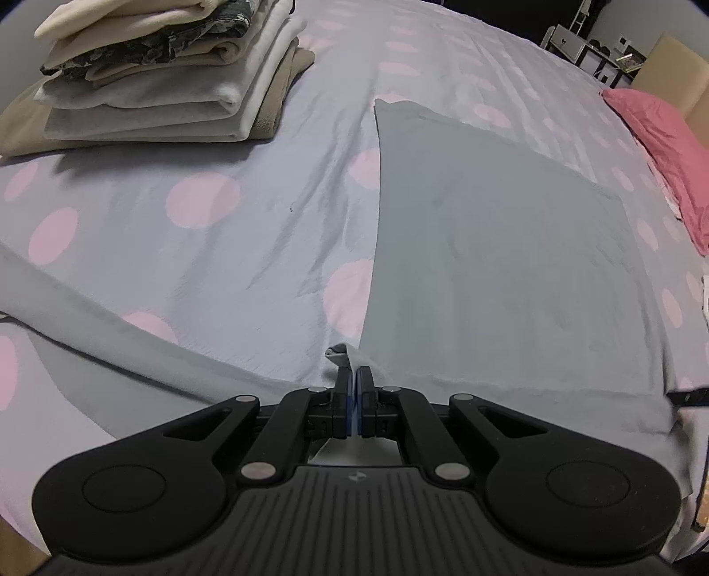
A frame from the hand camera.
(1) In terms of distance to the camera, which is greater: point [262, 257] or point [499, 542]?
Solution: point [262, 257]
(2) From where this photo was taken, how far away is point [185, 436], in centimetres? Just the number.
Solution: 7.3
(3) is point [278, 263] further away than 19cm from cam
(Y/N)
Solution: Y
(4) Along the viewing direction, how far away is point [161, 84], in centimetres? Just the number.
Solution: 21.4
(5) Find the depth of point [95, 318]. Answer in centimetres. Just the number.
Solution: 19.9
